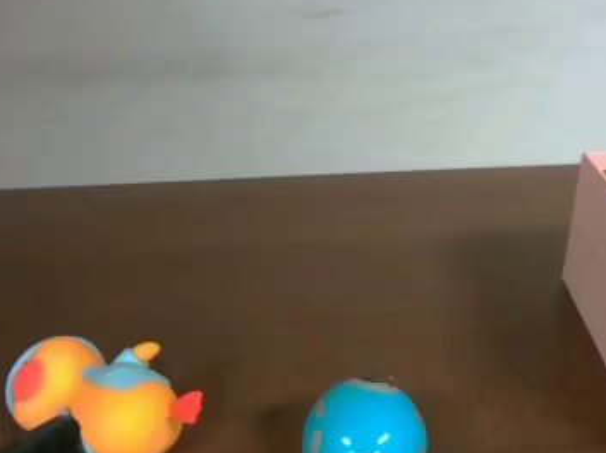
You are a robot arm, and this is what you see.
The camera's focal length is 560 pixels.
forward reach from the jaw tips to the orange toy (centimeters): 14.1
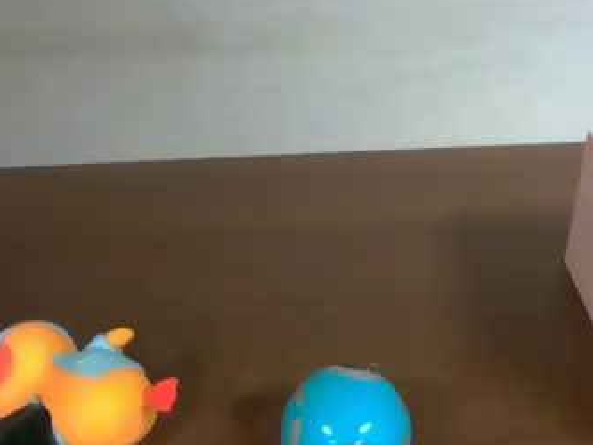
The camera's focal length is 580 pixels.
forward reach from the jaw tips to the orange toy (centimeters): 14.1
